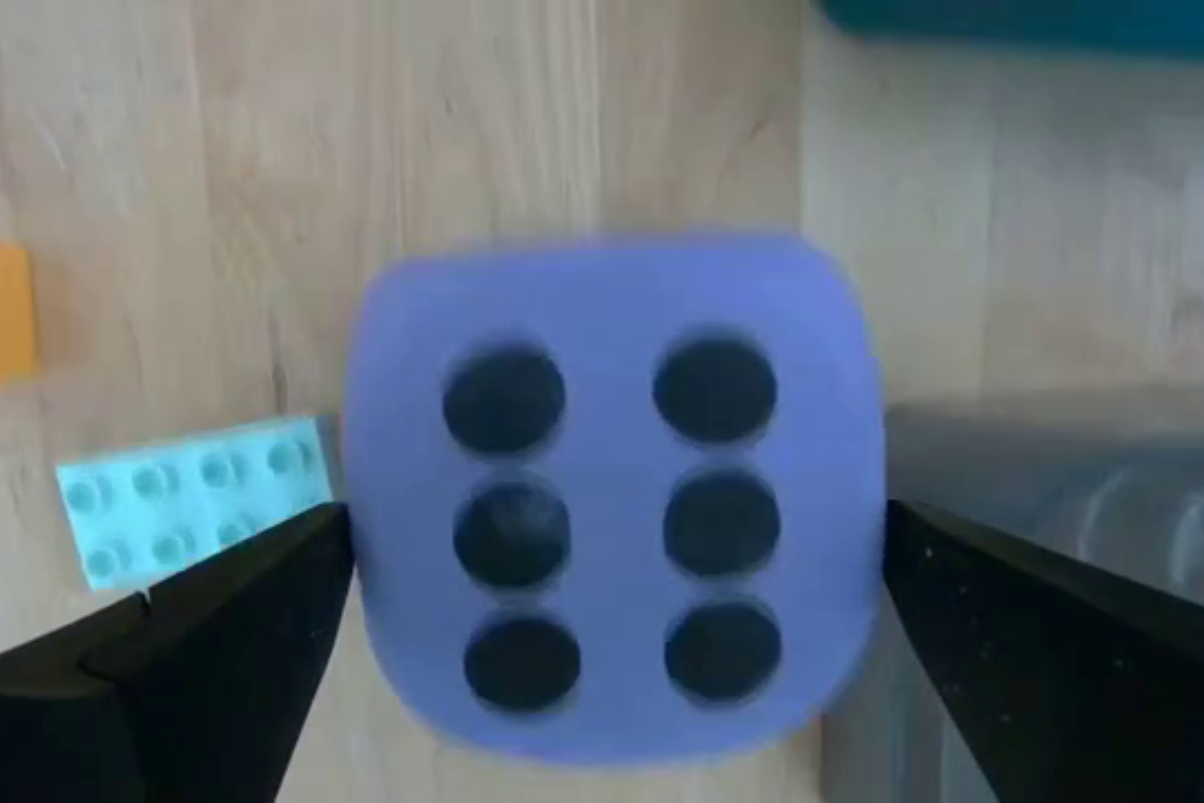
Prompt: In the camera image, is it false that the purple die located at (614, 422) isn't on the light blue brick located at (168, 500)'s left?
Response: no

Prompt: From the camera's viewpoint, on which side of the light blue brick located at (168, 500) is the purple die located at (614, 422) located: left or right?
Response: right

